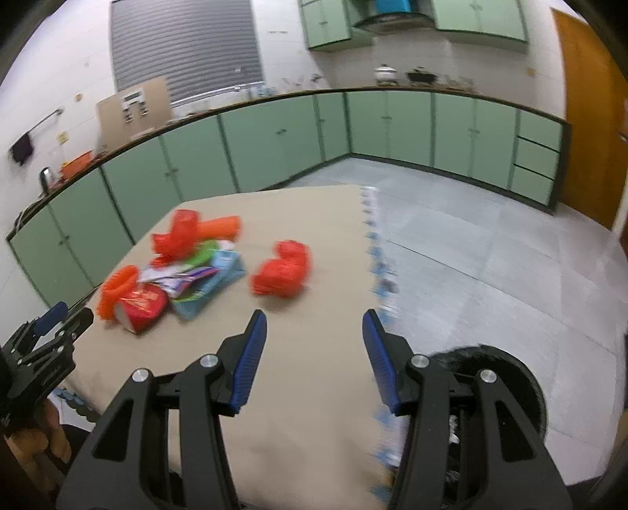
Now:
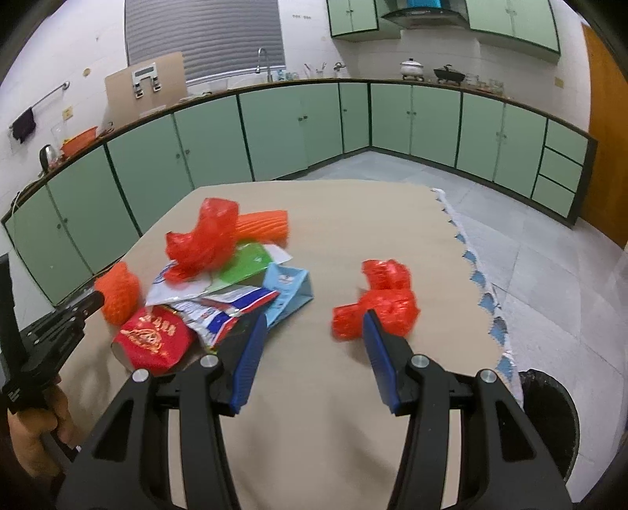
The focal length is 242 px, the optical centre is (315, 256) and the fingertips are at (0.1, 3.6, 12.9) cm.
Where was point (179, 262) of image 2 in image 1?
[161, 254]
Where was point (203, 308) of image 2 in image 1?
[173, 279]
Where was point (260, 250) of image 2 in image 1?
[216, 244]
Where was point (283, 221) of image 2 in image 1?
[234, 223]
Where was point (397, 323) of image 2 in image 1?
[280, 278]
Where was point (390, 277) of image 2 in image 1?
[284, 250]
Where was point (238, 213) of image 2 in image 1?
[200, 219]
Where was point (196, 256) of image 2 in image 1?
[171, 249]
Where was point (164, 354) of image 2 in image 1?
[148, 311]
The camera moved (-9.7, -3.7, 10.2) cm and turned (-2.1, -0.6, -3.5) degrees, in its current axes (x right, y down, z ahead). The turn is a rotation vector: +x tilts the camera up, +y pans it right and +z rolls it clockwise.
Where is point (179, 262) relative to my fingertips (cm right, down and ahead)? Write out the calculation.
Same point in image 1: (161, 254)
Lens distortion: too large to triangulate
Depth ≈ 22.9 cm
Right of the camera ≈ -14.5 cm
Down from the camera ≈ 0.6 cm
Offset = (right, down, depth) - fingertips = (-14.5, 0.6, 22.9) - (0.1, 3.6, 12.9) = (-14.6, -3.0, 10.0) cm
Is that point where the fingertips would close? no
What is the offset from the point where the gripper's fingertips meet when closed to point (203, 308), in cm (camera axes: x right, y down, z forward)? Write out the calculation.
Same point in image 1: (173, 279)
Lens distortion: noticeable, but triangulation still works here
Corrected for the turn = (173, 279) rotated by (2.1, 0.6, 3.5) degrees = (176, 261)
Shift in y = 261 - 308 = -47 px
Pixels from centre = 261 - 256 = 5 px
Depth = (focal length × move down - pixels from centre × move ahead) / shift = (242 × (-3.7) - 5 × 10.2) / (-47) = (-895.4 - 51) / (-47) = -946.4 / (-47) = 20.1 cm
Right of the camera ≈ -10.2 cm
Down from the camera ≈ 4.7 cm
Offset = (right, down, depth) - fingertips = (-10.2, 4.7, 20.1) - (0.1, 3.6, 12.9) = (-10.3, 1.1, 7.2) cm
Is that point where the fingertips would close? no
